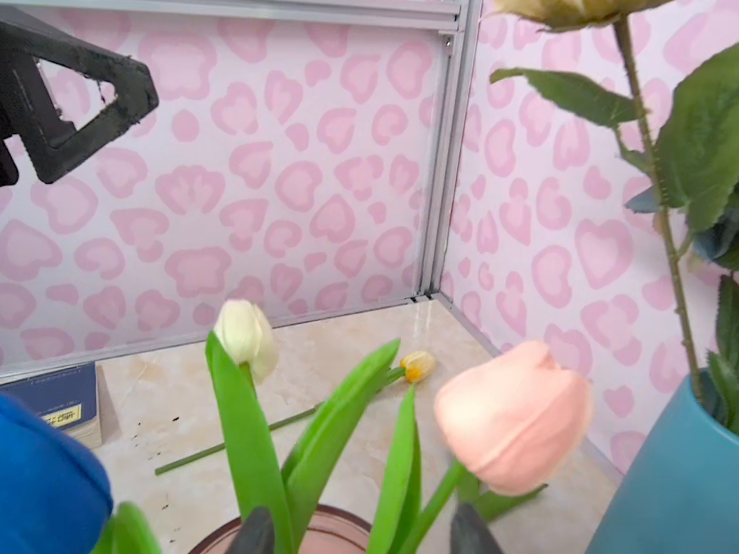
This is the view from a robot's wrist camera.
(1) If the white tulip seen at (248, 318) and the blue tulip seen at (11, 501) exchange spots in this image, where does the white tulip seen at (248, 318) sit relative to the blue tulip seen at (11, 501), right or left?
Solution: left
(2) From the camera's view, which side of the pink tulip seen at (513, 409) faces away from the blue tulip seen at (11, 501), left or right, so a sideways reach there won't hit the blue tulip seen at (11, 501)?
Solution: right
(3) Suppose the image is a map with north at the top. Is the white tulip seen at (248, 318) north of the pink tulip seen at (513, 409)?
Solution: yes
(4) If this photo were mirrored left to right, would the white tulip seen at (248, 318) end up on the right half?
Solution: yes
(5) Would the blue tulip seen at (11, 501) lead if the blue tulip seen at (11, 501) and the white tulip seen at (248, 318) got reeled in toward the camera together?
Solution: yes
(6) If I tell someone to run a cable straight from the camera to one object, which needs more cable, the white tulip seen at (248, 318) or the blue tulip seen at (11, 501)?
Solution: the white tulip
